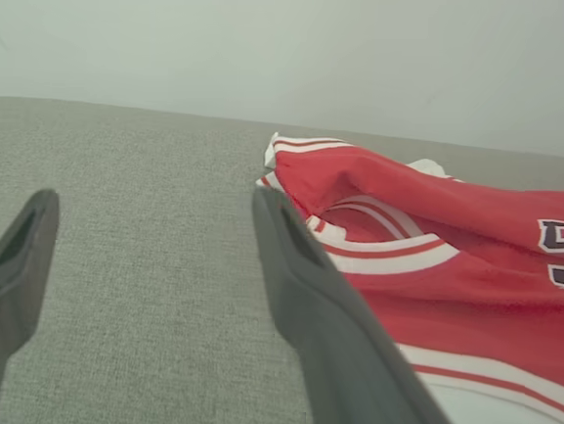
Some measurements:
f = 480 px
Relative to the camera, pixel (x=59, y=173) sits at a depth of 333 mm.
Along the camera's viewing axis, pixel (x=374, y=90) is 675 mm out.
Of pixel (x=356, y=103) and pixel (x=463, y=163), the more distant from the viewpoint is pixel (x=356, y=103).
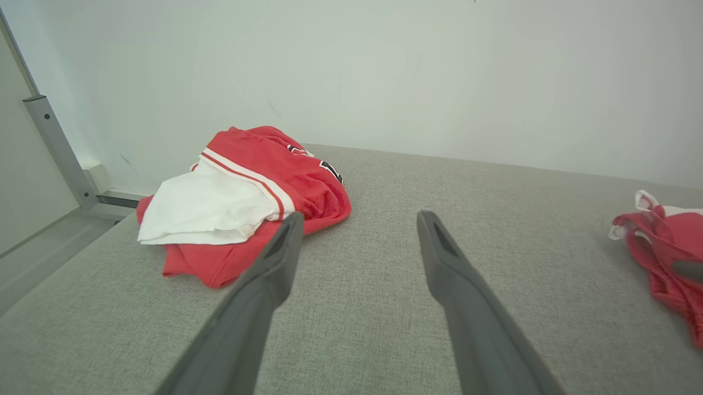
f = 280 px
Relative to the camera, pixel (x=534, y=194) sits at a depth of 351 mm.
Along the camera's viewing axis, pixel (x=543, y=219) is 301 mm out.
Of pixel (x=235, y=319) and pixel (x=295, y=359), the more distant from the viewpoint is pixel (x=295, y=359).
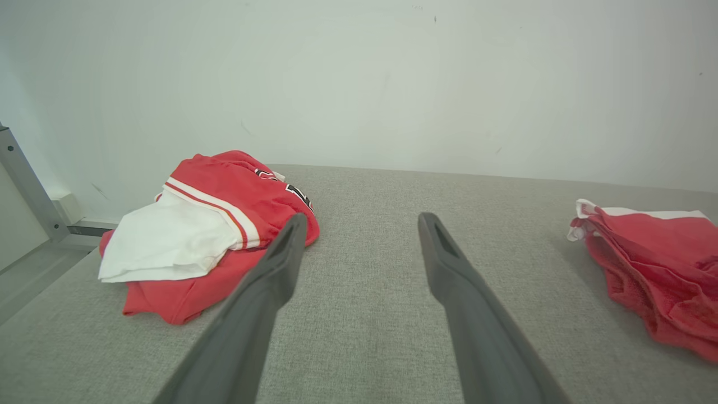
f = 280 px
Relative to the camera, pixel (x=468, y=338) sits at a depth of 69 mm.
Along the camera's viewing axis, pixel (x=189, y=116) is 625 mm out.
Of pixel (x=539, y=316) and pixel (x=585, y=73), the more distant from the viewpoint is pixel (x=585, y=73).
